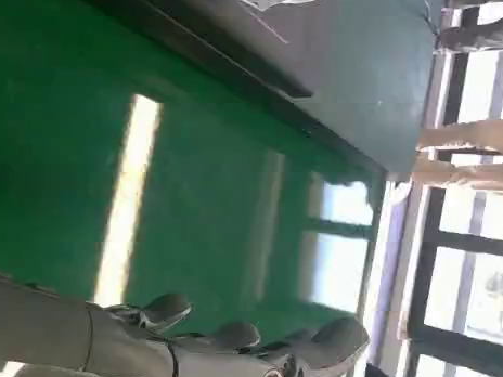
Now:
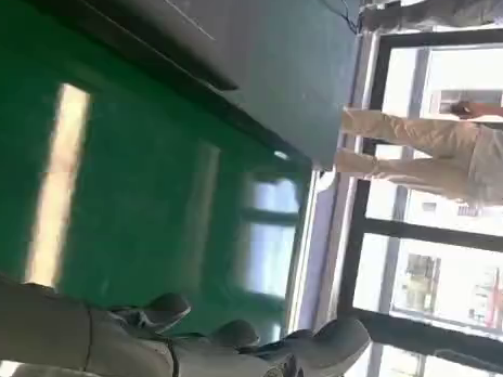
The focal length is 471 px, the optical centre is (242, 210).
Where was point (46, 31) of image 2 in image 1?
[119, 40]
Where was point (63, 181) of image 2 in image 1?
[133, 189]
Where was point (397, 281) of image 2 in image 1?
[472, 298]
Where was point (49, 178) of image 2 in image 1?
[120, 186]
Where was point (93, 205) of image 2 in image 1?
[162, 213]
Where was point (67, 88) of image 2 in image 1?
[140, 98]
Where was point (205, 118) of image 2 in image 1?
[275, 126]
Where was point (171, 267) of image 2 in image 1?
[238, 278]
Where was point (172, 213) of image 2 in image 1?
[240, 223]
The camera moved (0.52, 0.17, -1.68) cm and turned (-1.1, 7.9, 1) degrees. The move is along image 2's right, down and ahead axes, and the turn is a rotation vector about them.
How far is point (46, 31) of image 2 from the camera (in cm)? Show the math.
In image 1: (119, 40)
Lens distortion: small
Without the rotation = (119, 40) rotated by (1.1, -7.9, -1) degrees = (42, 24)
Shift in y = 24 - 31 = -7 px, too small to triangulate
Depth by eye: about 36.1 cm
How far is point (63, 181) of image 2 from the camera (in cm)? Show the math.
In image 1: (133, 189)
Lens distortion: small
Without the rotation = (133, 189) rotated by (1.1, -7.9, -1) degrees = (61, 181)
Shift in x = 61 - 63 = -2 px, too small to triangulate
Depth by eye: about 39.0 cm
